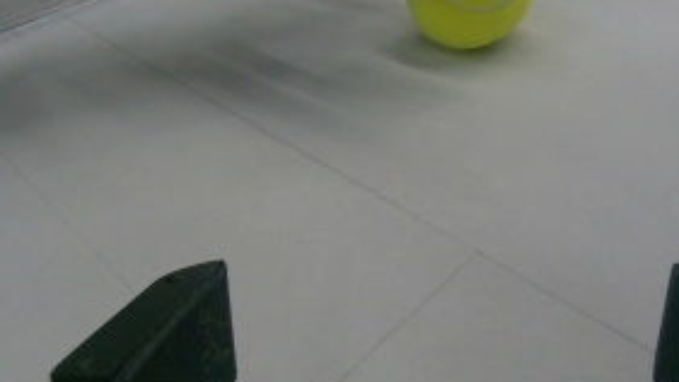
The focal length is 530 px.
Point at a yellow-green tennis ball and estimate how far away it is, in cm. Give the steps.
Position in the image: (469, 6)
Endpoints: (411, 12), (525, 12)
Size in the image = 525 - 411 = 114 px
Physical size ≈ 5.7 cm
Distance from the camera = focal length · physical size / size in the image = 530 · 5.7 / 114 = 26.5 cm
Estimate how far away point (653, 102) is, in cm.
24.4
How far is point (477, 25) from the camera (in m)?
0.258
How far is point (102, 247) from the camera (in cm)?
20.8
